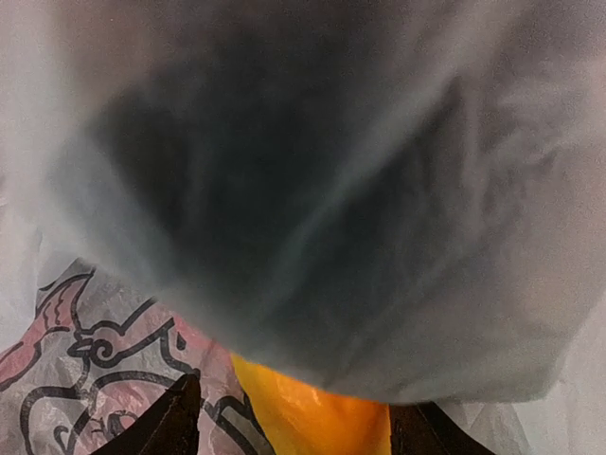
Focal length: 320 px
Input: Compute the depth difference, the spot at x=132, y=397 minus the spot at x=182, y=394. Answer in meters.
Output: The gap is 0.044 meters.
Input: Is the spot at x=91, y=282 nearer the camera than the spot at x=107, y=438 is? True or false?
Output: False
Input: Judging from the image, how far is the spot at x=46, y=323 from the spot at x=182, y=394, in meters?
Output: Straight line: 0.116 meters.
